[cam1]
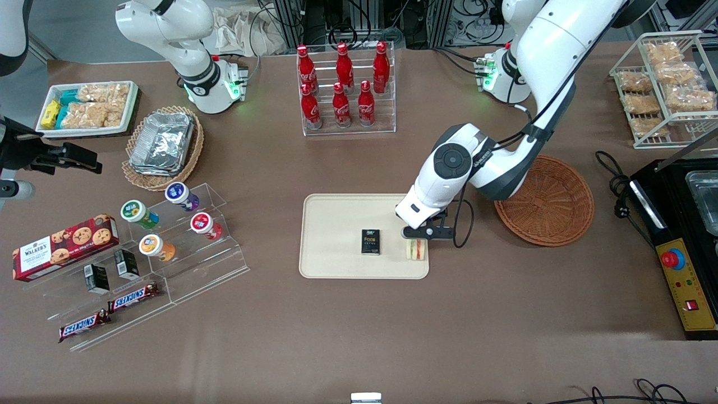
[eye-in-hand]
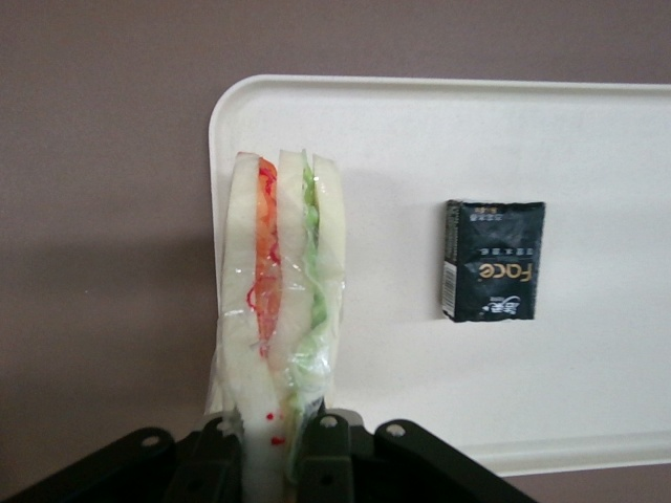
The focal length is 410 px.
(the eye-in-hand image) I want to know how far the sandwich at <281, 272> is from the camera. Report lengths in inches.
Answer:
6.2in
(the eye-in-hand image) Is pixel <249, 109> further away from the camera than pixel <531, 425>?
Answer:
no
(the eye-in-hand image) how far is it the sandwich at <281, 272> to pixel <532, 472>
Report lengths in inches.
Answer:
10.3in
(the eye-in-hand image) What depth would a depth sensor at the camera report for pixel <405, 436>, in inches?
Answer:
4.3in
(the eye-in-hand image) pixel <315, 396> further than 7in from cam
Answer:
no
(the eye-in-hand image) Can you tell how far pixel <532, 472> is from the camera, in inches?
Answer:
11.7in
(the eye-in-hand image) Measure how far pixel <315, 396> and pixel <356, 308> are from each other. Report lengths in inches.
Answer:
5.3in
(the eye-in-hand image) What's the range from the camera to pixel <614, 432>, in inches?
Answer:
12.0in
